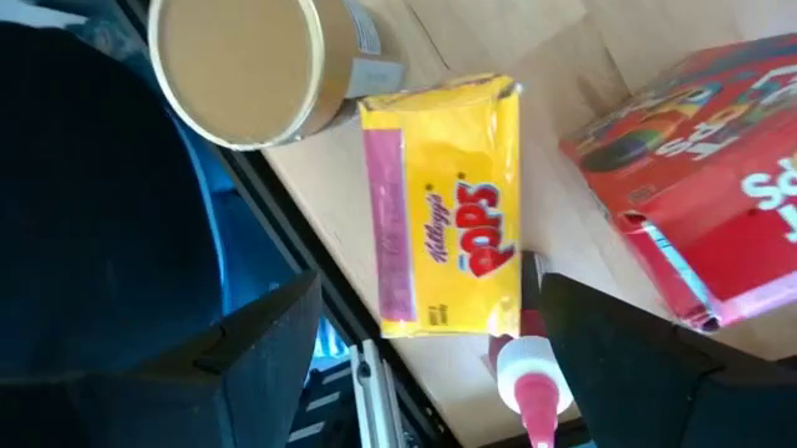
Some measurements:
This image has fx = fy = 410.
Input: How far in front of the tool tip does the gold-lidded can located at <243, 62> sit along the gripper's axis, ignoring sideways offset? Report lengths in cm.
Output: Approximately 3.4 cm.
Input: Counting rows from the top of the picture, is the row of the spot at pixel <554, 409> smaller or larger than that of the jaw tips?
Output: The row number is larger for the spot at pixel <554, 409>.
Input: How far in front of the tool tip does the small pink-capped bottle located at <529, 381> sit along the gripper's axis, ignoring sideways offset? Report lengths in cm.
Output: Approximately 1.4 cm.
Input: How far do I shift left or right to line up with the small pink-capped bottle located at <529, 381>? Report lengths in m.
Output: It's 0.035 m right.
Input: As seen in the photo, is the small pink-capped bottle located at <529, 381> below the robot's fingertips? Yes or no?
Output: Yes.
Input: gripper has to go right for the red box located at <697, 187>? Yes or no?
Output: Yes
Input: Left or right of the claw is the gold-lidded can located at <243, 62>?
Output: I'd say left.
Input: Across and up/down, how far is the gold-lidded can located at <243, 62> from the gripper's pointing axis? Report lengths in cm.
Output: Move 5.6 cm left and 5.8 cm up.
